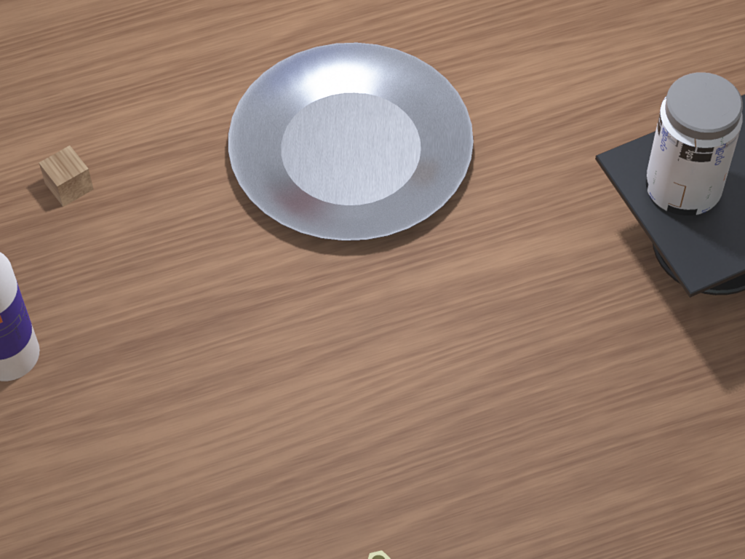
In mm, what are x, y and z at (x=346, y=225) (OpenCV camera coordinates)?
(-25, -53, 1687)

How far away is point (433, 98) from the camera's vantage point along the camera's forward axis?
1.77 metres

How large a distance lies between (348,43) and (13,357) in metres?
0.49

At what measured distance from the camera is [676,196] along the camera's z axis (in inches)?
61.28

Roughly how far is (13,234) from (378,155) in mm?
373

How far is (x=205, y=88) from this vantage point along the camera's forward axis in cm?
179.7

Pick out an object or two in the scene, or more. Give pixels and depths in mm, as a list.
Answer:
- jar (694, 143): 1489 mm

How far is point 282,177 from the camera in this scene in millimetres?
1728

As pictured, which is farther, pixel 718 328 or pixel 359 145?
pixel 359 145

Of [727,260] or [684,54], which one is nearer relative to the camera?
[727,260]

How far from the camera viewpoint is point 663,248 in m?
1.57

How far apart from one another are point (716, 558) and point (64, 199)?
719 millimetres

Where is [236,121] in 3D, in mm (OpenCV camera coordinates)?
(-139, -161, 1749)

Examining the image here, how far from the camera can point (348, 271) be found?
1676mm

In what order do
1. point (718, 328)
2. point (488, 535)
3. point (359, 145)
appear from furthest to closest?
1. point (359, 145)
2. point (718, 328)
3. point (488, 535)

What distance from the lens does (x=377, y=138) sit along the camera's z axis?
1755 mm

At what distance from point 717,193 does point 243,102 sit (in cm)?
49.9

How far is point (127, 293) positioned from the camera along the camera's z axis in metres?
1.67
